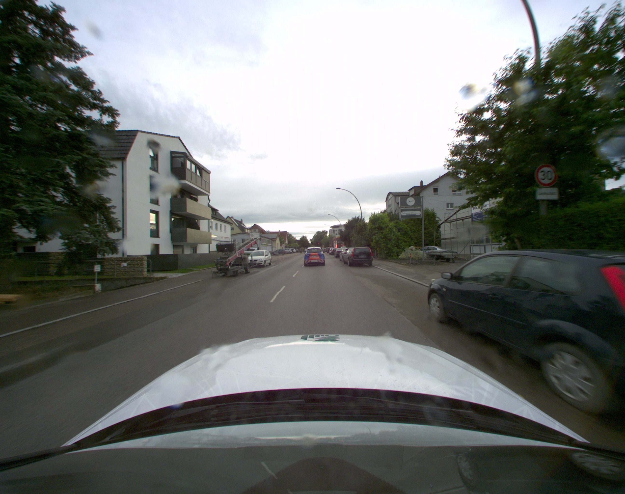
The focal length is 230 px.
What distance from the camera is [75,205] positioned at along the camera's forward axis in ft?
34.6

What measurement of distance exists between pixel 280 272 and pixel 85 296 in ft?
28.4

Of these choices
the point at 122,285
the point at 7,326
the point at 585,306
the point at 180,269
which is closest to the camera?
the point at 585,306

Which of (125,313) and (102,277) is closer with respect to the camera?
(125,313)

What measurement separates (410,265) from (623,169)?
34.7ft

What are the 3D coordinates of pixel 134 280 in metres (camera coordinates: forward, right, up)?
(12.22, -9.51, -1.79)

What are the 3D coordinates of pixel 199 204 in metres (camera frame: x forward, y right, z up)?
(24.35, -12.21, 4.19)

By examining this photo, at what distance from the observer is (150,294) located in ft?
29.4

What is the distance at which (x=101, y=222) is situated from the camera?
1010 cm

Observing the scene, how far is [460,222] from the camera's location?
88.1 ft

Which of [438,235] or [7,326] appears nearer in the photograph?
[7,326]

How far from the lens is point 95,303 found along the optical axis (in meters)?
7.36

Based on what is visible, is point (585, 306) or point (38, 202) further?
point (38, 202)

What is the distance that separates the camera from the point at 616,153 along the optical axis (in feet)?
19.6

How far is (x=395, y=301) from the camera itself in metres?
6.25

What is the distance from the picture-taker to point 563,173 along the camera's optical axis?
5687 millimetres

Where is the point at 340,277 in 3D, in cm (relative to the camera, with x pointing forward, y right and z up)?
(1121, 111, -152)

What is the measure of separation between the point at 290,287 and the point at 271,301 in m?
2.14

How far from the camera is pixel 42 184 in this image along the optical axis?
735cm

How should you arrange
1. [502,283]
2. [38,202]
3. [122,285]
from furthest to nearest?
1. [122,285]
2. [38,202]
3. [502,283]

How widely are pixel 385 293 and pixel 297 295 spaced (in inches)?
109

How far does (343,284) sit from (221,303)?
4.53m

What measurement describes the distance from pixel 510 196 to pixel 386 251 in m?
15.1
